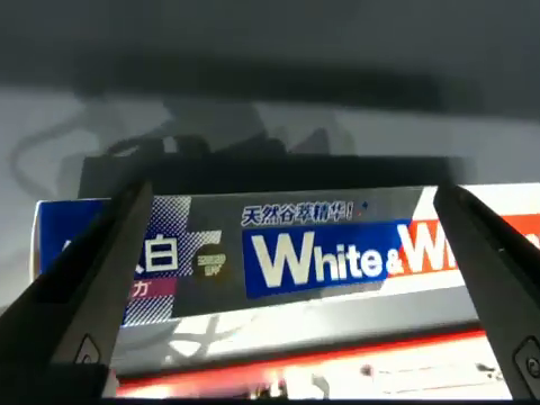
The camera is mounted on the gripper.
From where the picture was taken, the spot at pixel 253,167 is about 195mm away.
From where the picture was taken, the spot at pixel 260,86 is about 195mm away.
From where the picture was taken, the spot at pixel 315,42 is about 203mm away.
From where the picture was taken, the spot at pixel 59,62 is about 166mm away.
